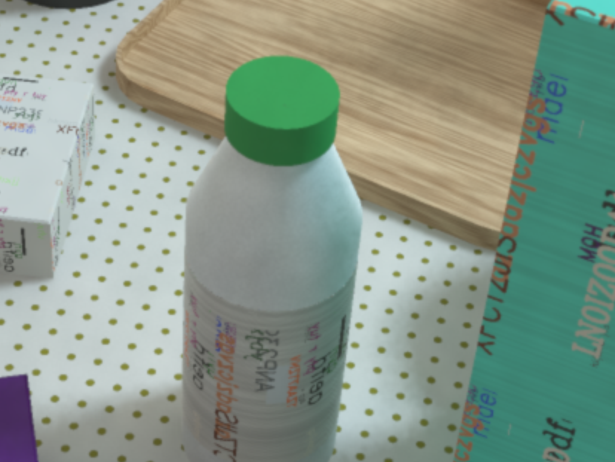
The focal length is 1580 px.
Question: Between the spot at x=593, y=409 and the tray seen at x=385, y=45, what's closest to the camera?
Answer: spot at x=593, y=409

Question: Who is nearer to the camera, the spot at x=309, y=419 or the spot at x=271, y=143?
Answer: spot at x=271, y=143

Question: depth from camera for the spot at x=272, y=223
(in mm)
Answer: 420

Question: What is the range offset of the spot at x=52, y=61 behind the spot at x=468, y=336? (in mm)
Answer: 91

